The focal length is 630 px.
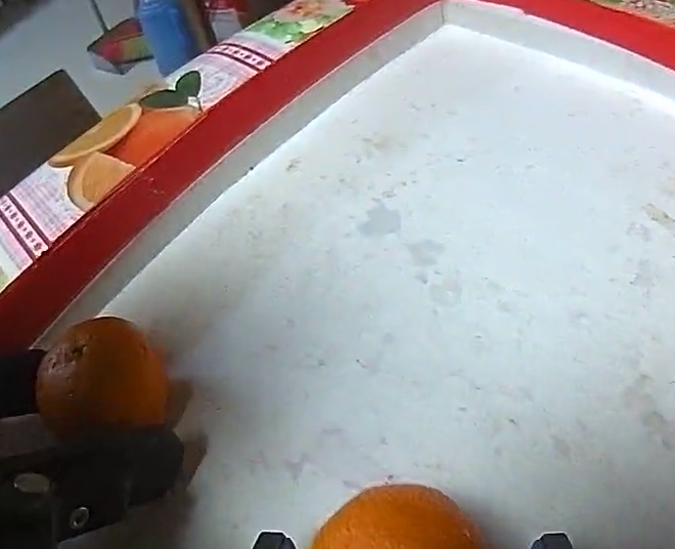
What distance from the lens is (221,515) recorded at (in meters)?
0.144

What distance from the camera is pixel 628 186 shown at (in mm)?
188

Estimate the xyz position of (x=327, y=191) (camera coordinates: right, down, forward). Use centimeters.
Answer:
(-0.4, -2.8, 21.1)

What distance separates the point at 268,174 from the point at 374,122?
0.145ft

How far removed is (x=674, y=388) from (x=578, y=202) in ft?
0.228

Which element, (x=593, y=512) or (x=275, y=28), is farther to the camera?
(x=275, y=28)

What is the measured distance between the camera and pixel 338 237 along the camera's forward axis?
0.196 m

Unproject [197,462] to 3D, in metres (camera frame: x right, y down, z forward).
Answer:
(-0.037, 0.047, 0.155)

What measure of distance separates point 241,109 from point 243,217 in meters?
0.041

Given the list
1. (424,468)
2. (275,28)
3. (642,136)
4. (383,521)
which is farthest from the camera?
(275,28)

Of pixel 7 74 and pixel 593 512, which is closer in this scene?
pixel 593 512

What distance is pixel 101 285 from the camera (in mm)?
198

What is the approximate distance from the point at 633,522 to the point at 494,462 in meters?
0.036

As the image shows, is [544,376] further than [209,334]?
No

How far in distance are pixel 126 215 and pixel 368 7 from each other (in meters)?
0.126

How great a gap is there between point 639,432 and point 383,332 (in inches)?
2.85

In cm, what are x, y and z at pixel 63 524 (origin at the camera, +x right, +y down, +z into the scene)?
(-5.5, 4.6, 10.7)

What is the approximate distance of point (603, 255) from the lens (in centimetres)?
17.2

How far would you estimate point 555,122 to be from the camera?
21.4 cm

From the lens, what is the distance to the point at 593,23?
0.219 metres

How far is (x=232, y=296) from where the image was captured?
7.45 inches

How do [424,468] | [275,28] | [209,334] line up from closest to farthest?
[424,468] → [209,334] → [275,28]

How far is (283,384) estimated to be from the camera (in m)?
0.165
